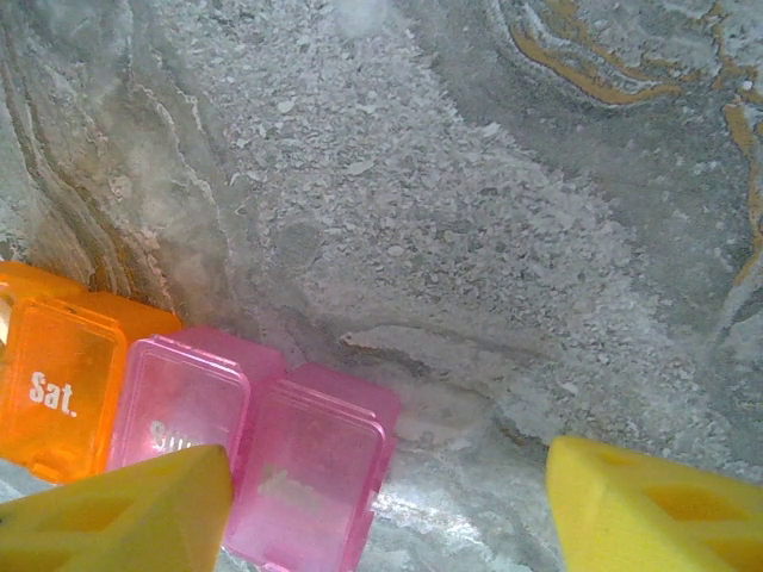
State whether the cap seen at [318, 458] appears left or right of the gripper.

left

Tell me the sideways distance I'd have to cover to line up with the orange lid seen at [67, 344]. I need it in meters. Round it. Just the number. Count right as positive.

-0.07

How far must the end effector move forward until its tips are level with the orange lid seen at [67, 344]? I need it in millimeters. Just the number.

16

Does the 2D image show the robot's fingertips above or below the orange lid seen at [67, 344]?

below

